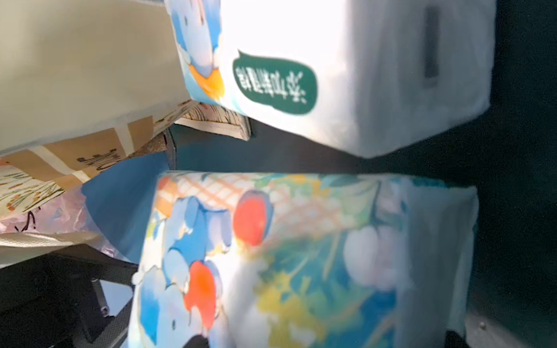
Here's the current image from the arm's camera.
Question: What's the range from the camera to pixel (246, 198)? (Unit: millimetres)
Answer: Roughly 113mm

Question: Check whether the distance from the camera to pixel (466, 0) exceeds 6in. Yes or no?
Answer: No

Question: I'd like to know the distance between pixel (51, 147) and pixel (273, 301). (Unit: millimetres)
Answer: Roughly 248mm

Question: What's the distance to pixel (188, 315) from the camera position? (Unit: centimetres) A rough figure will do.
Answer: Roughly 12cm

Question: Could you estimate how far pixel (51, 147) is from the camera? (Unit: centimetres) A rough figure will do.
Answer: Roughly 27cm

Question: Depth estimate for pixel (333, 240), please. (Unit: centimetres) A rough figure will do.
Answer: Roughly 8cm

